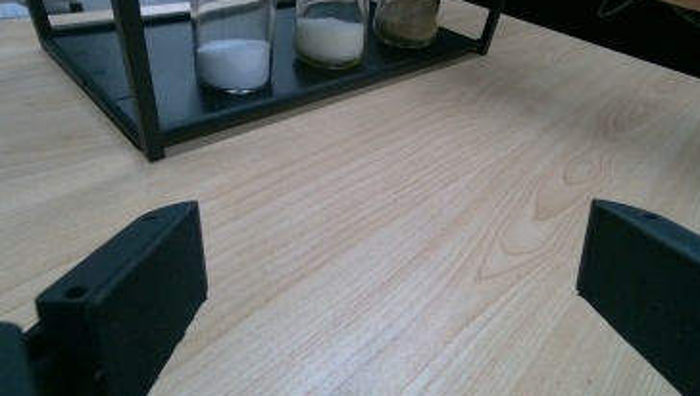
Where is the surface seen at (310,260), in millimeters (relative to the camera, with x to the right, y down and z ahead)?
(-20, 32, 216)

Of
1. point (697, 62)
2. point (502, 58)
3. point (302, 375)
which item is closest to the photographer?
point (302, 375)

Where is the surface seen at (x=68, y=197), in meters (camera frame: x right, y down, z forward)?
(-0.157, -0.001, 0.230)

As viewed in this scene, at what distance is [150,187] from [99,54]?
180 millimetres

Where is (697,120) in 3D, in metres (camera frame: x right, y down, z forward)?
(0.364, -0.082, 0.436)

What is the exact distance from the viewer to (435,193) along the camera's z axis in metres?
0.275

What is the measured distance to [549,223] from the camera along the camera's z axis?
10.46 inches

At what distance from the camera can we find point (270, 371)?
168 millimetres

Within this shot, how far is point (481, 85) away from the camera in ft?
1.404

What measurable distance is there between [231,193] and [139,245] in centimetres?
18.1

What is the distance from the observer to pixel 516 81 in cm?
45.2

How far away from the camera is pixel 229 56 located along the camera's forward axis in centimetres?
31.0

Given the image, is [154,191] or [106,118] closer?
[154,191]

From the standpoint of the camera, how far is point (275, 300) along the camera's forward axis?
0.638ft

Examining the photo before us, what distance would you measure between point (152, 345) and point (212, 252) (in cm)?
14.4

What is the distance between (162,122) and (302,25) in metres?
0.161

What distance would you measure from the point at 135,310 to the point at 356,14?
0.353 metres

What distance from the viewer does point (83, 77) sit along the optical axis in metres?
0.313

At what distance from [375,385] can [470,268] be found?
0.288 ft

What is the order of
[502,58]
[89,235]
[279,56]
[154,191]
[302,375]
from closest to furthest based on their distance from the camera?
1. [302,375]
2. [89,235]
3. [154,191]
4. [279,56]
5. [502,58]

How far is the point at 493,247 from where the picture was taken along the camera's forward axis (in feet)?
0.794

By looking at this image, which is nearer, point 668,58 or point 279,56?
point 279,56

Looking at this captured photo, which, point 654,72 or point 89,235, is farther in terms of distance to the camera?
point 654,72
